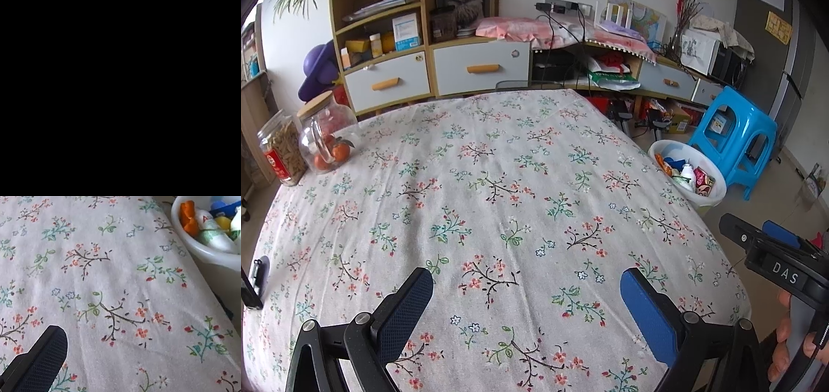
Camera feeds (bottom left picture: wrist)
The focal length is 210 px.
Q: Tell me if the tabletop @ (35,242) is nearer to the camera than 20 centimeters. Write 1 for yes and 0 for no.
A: 0
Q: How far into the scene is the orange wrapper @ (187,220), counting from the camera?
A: 28.7 centimeters
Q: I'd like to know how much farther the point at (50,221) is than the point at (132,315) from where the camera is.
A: 11.1 centimeters
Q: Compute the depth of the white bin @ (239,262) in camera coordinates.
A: 23.0 centimeters
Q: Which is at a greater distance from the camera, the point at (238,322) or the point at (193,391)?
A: the point at (238,322)
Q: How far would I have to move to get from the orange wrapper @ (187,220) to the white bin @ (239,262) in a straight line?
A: 9.6 centimeters
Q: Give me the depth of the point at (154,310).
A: 21.0 centimeters
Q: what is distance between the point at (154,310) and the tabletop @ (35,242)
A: 19.3 centimeters
